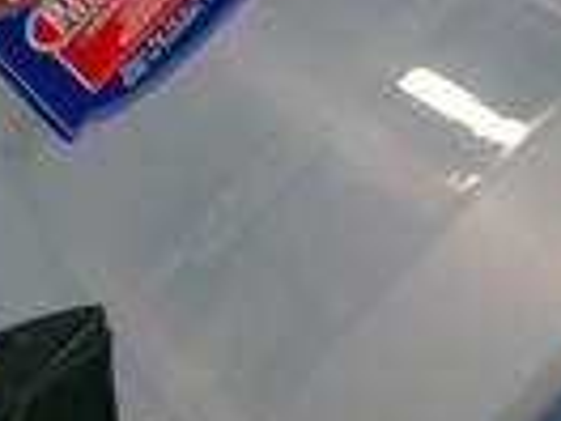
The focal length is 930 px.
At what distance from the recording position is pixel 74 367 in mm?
82

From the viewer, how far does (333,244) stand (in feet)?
0.577

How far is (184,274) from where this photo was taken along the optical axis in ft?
0.628

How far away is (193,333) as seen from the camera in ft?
0.602

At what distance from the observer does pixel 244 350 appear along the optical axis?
0.576 ft

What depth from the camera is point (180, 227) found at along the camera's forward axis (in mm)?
198

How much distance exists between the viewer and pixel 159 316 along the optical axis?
0.190 metres
